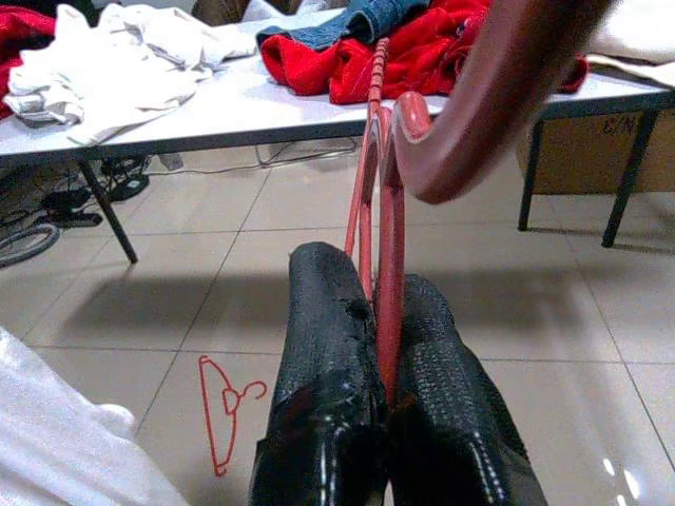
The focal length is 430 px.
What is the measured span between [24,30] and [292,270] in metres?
0.83

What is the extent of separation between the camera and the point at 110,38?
0.66 meters

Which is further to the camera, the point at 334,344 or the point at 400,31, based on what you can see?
the point at 400,31

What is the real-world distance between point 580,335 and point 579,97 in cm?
80.1

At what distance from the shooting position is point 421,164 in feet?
0.19

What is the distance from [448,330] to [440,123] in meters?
0.03

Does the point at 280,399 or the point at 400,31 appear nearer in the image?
the point at 280,399

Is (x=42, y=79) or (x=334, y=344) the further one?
(x=42, y=79)

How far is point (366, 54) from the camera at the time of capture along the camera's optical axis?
0.46 metres

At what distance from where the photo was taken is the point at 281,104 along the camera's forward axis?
52.4 cm

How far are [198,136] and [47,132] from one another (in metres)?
0.25

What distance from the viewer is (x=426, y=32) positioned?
0.46 m

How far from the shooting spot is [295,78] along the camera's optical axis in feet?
1.72

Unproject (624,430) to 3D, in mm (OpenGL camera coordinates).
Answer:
(573, -363, -846)

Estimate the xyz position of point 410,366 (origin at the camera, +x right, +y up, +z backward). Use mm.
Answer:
(11, -18, -63)

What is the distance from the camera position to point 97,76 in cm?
57.7

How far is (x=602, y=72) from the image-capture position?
43.6cm

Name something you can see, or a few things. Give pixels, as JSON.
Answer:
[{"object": "red wire hanger", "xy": [496, 95]}]
